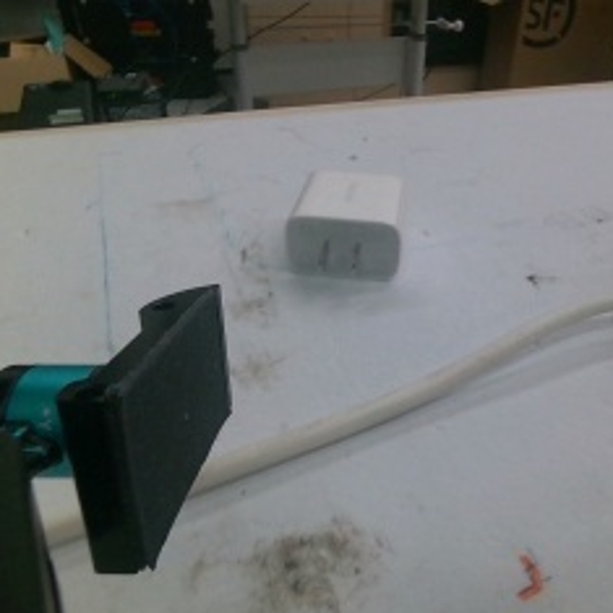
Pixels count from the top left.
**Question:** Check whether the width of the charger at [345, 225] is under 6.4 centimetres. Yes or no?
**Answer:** Yes.

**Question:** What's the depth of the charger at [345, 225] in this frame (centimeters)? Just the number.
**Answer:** 22.6

